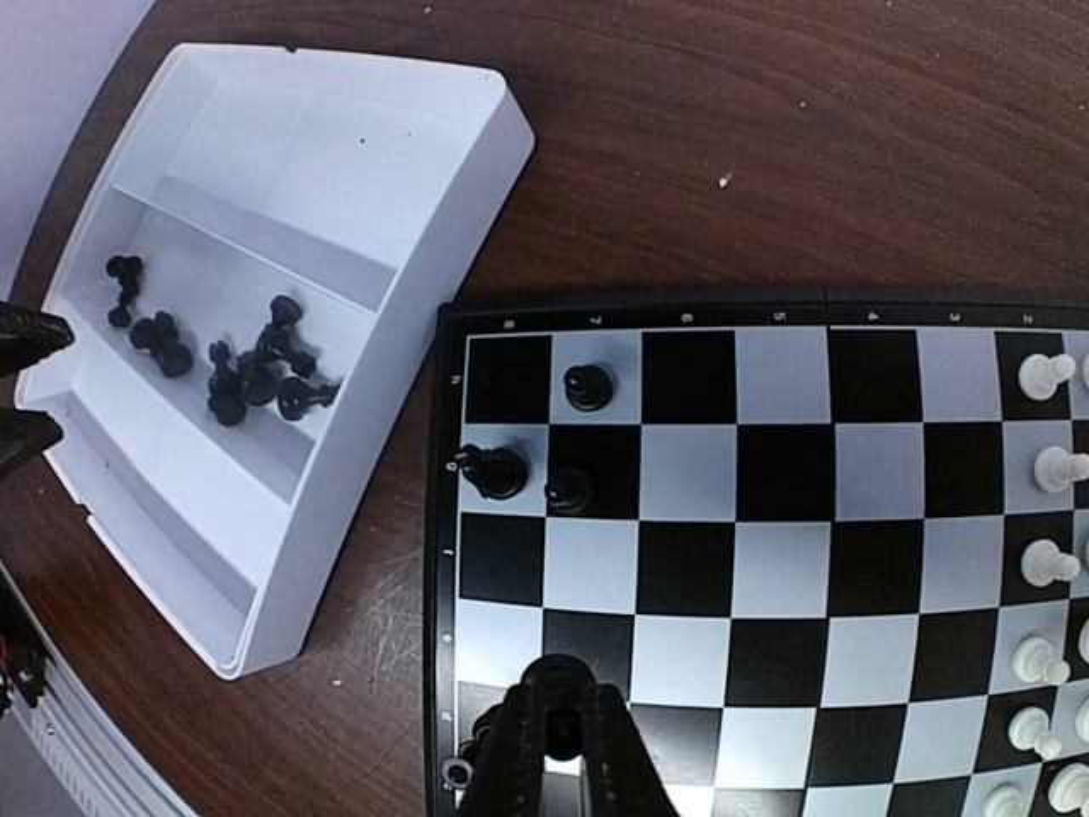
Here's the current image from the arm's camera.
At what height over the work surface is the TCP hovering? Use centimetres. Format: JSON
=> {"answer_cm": 11}
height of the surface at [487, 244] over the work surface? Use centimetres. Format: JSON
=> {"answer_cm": 0}
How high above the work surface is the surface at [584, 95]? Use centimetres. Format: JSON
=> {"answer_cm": 0}
